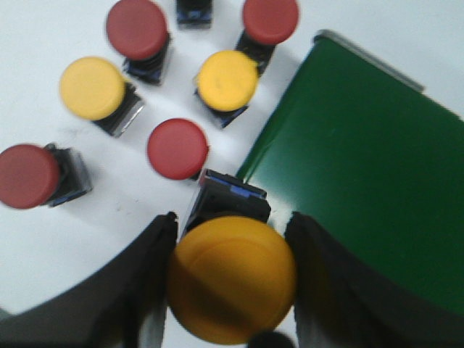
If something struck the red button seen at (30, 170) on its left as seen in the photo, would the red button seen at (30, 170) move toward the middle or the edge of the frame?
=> The middle
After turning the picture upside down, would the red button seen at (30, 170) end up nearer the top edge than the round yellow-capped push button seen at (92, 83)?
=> Yes
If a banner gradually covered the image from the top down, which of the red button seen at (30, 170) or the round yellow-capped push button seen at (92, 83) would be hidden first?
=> The round yellow-capped push button
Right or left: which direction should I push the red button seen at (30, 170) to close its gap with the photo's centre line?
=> Right
